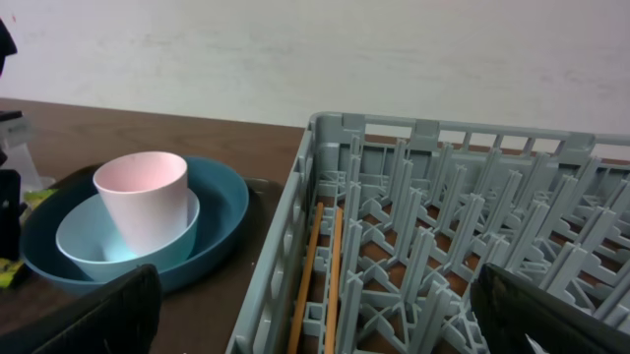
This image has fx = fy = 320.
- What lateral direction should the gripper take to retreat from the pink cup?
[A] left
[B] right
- [B] right
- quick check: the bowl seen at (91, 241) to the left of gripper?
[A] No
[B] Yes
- [B] Yes
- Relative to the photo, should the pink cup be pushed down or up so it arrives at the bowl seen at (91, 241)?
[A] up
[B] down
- [B] down
